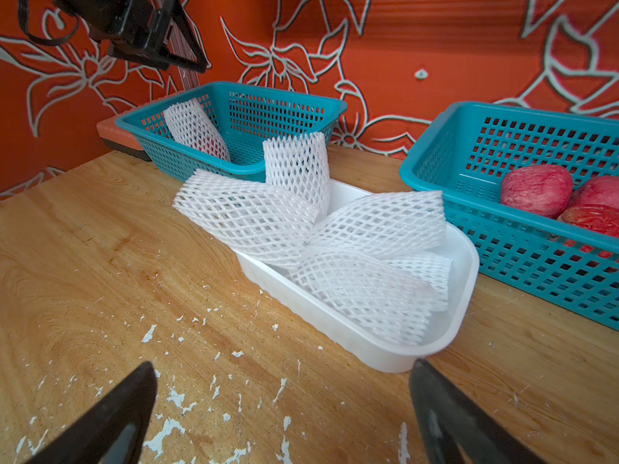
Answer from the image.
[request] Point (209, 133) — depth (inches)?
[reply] It's 16.5 inches away.
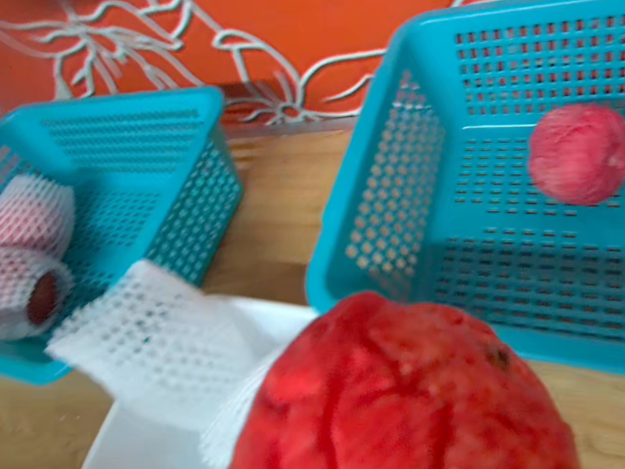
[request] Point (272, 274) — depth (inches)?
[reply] It's 18.1 inches away.
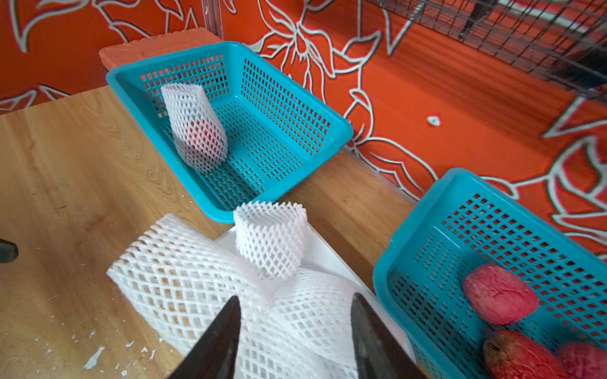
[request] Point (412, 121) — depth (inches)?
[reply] It's 15.1 inches away.
